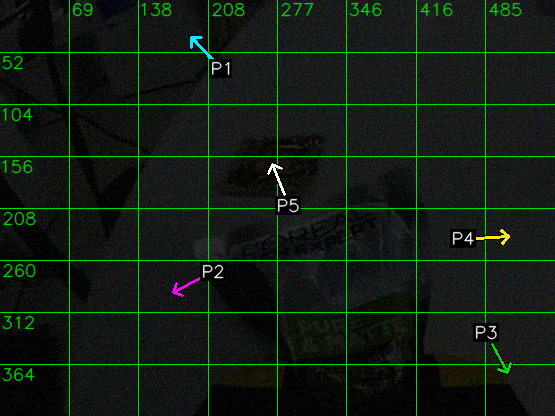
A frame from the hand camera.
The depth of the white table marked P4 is 138 mm.
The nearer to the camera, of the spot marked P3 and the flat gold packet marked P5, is the spot marked P3.
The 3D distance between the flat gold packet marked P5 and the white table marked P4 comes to 155 mm.
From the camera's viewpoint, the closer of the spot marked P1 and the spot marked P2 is the spot marked P2.
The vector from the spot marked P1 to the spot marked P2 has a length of 2557 mm.
